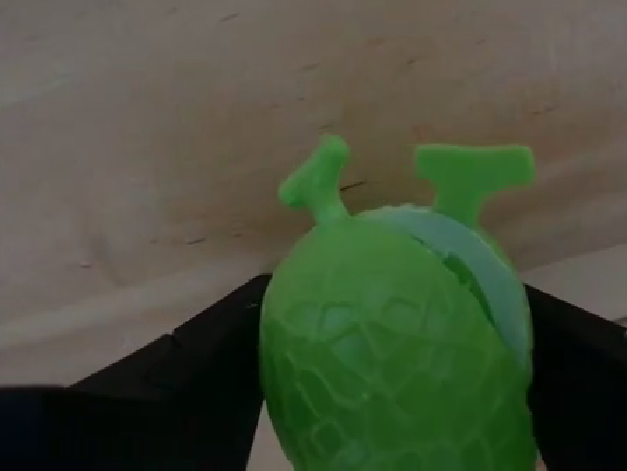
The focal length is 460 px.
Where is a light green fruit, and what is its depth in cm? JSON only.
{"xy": [392, 345], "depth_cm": 7.3}
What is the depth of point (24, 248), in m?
0.11
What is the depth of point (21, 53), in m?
0.09
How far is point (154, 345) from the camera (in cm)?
7.0
